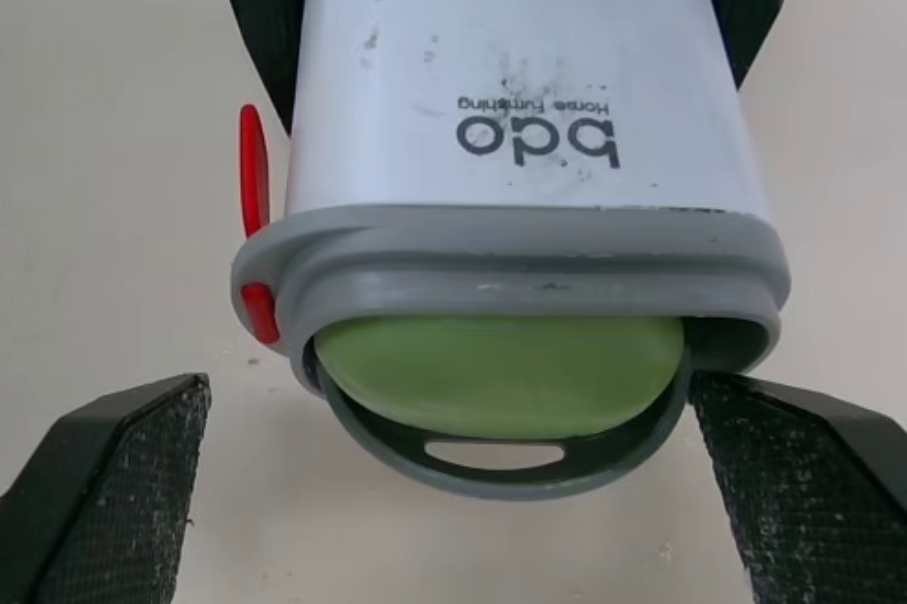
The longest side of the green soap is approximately 4.1 centimetres.
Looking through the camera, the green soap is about 8.7 centimetres away.
